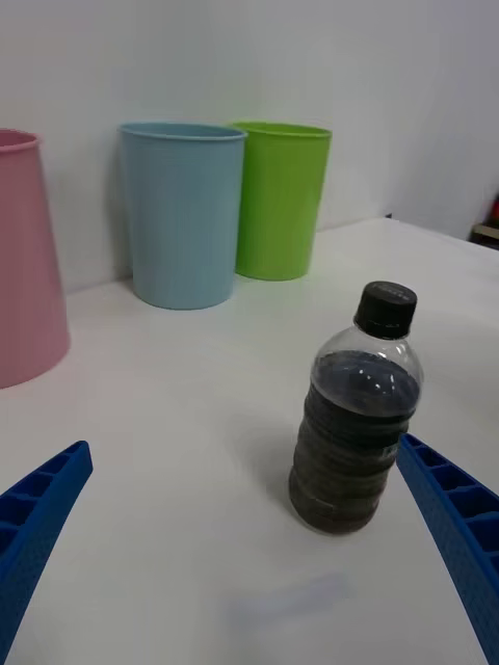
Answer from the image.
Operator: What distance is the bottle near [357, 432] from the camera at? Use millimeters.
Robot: From the lens, the bottle near [357, 432] is about 244 millimeters away.
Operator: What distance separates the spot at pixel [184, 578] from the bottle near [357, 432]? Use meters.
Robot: The spot at pixel [184, 578] and the bottle near [357, 432] are 0.150 meters apart.
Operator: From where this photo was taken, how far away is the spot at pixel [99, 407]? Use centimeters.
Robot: The spot at pixel [99, 407] sits 39.5 centimeters from the camera.
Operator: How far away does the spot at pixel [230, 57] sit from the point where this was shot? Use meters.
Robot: In this image, the depth of the spot at pixel [230, 57] is roughly 0.587 meters.
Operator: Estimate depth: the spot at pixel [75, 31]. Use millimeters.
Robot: Measured from the camera, the spot at pixel [75, 31] is 458 millimeters away.
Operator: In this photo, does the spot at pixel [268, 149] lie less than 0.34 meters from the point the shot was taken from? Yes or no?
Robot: No
